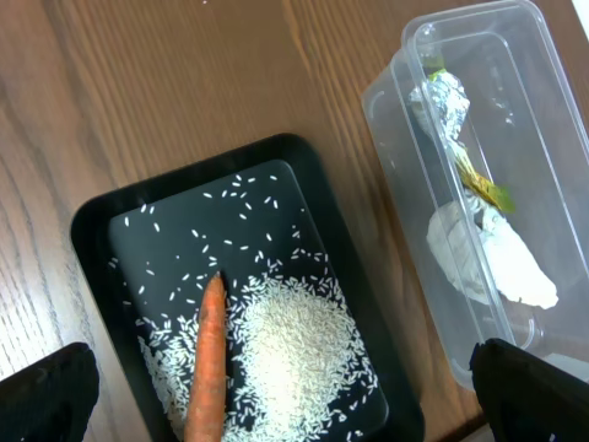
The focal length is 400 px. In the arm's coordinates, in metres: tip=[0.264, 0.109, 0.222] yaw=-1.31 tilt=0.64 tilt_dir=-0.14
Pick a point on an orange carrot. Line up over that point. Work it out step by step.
Orange carrot: pixel (207, 397)
Going straight down, the gripper lands at: (199, 297)
Gap right in the picture ≈ 0.008 m
Gap up in the picture ≈ -0.071 m
Picture right, in the arm's axes = (cos(yaw), sin(yaw)) = (cos(-1.31), sin(-1.31)) = (0.258, -0.966)
Picture up, in the arm's axes = (-sin(yaw), cos(yaw)) = (0.966, 0.258)
Move = gap right × picture right + gap up × picture up = 0.008 × (0.258, -0.966) + (-0.071) × (0.966, 0.258) = (-0.067, -0.026) m
New position = tip + move = (0.264, 0.109) + (-0.067, -0.026) = (0.197, 0.083) m
Distance to move = √((-0.067)² + (-0.026)²) = 0.072 m
Lined up already (within 0.02 m)? 0.072 ≥ 0.02, so no
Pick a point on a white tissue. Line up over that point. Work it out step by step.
White tissue: pixel (523, 283)
Going straight down, the gripper lands at: (199, 297)
Gap right in the picture ≈ 0.280 m
Gap up in the picture ≈ 0.014 m
Picture right, in the arm's axes = (cos(yaw), sin(yaw)) = (cos(-1.31), sin(-1.31)) = (0.258, -0.966)
Picture up, in the arm's axes = (-sin(yaw), cos(yaw)) = (0.966, 0.258)
Move = gap right × picture right + gap up × picture up = 0.280 × (0.258, -0.966) + 0.014 × (0.966, 0.258) = (0.086, -0.267) m
New position = tip + move = (0.264, 0.109) + (0.086, -0.267) = (0.350, -0.158) m
Distance to move = √(0.086² + (-0.267)²) = 0.281 m
Lined up already (within 0.02 m)? 0.281 ≥ 0.02, so no
